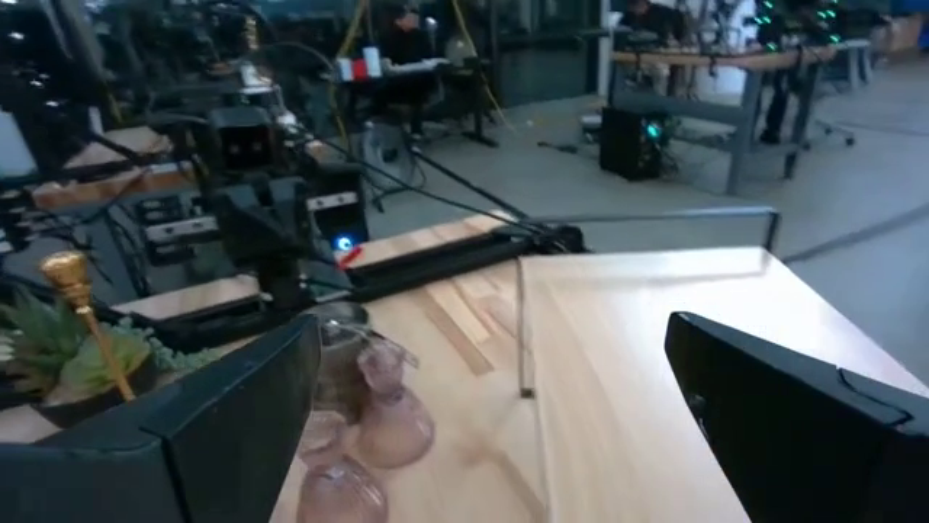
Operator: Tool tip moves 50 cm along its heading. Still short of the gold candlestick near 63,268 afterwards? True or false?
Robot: False.
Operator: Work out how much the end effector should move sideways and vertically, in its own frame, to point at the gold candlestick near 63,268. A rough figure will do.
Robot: Left 30 cm and down 7 cm.
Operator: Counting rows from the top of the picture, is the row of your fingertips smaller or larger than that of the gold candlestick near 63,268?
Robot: Larger.
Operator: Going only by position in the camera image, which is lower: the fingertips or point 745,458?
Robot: Point 745,458.
